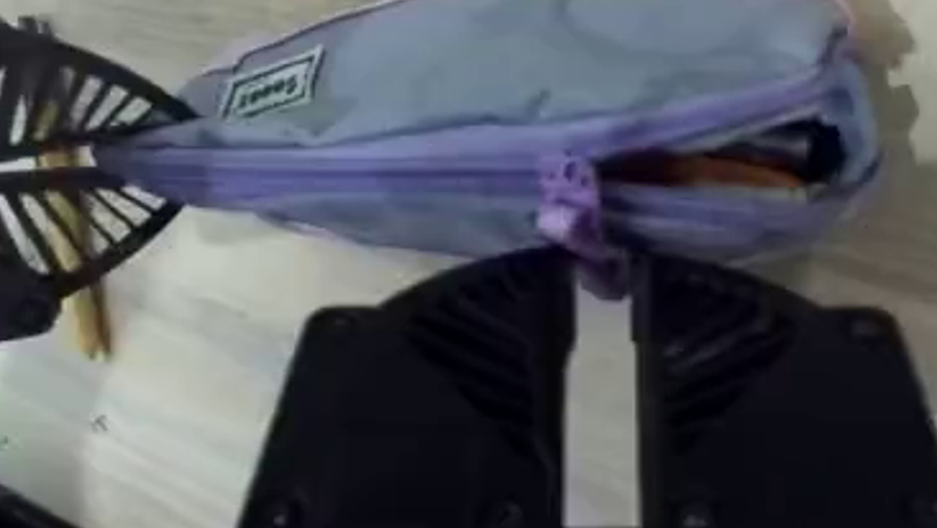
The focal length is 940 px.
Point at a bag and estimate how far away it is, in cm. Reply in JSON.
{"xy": [613, 108], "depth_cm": 21.0}
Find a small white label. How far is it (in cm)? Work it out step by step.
Location: (277, 85)
Edges: (222, 107), (316, 72)
Span in pixels = sqrt((316 - 222)^2 + (107 - 72)^2) = 100 px
Actual span: about 2.9 cm
Distance from the camera = focal length * actual span / span in pixels = 940 * 2.9 / 100 = 27.3 cm
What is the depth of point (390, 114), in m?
0.222
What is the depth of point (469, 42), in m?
0.236
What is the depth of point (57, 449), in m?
0.447
